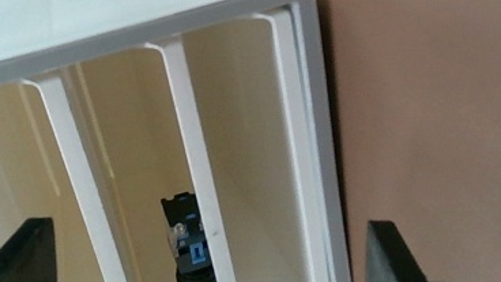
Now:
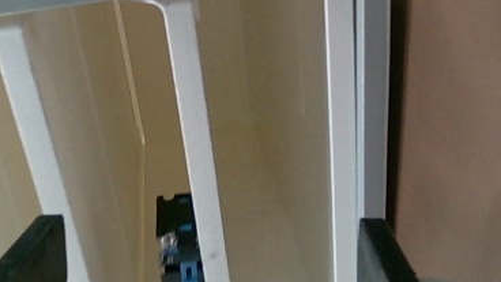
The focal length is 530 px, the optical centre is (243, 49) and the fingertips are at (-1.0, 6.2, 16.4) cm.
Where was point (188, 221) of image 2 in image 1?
[190, 211]
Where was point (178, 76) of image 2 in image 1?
[177, 98]
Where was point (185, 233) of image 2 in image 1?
[191, 220]
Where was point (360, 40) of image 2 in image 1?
[301, 54]
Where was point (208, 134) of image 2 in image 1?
[203, 138]
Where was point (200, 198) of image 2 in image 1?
[201, 189]
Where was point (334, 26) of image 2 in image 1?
[282, 47]
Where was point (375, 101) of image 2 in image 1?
[318, 97]
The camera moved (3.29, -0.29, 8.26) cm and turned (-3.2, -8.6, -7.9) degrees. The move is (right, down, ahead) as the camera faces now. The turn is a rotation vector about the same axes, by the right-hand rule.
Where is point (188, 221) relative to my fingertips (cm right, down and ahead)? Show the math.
Same point in image 1: (190, 211)
Lens distortion: small
Without the rotation = (190, 211) rotated by (3.2, 8.6, 7.9) degrees = (250, 175)
Shift in x = 250 - 188 = 62 px
Pixels from centre = 250 - 243 = 7 px
Depth = (focal length × move right - pixels from centre × move ahead) / shift = (530 × 3.29 - 7 × 8.26) / 62 = (1743.7 - 57.82) / 62 = 1685.88 / 62 = 27.2 cm
Right of the camera = (x - centre x) × depth / focal length = (188 - 243) × 27.2 / 530 = -2.8 cm
Down from the camera = (y - centre y) × depth / focal length = (221 - 49) × 27.2 / 530 = 8.8 cm
Offset = (right, down, depth) - fingertips = (-2.8, 8.8, 27.2) - (-1.0, 6.2, 16.4) = (-1.8, 2.6, 10.8) cm
Is that point where the fingertips would close? no
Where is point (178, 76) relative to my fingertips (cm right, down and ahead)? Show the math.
Same point in image 1: (177, 98)
Lens distortion: small
Without the rotation = (177, 98) rotated by (3.2, 8.6, 7.9) degrees = (253, 64)
Shift in x = 253 - 178 = 75 px
Pixels from centre = 253 - 243 = 10 px
Depth = (focal length × move right - pixels from centre × move ahead) / shift = (530 × 3.29 - 10 × 8.26) / 75 = (1743.7 - 82.6) / 75 = 1661.1 / 75 = 22.1 cm
Right of the camera = (x - centre x) × depth / focal length = (178 - 243) × 22.1 / 530 = -2.7 cm
Down from the camera = (y - centre y) × depth / focal length = (76 - 49) × 22.1 / 530 = 1.1 cm
Offset = (right, down, depth) - fingertips = (-2.7, 1.1, 22.1) - (-1.0, 6.2, 16.4) = (-1.7, -5.1, 5.7) cm
Is that point where the fingertips would close? no
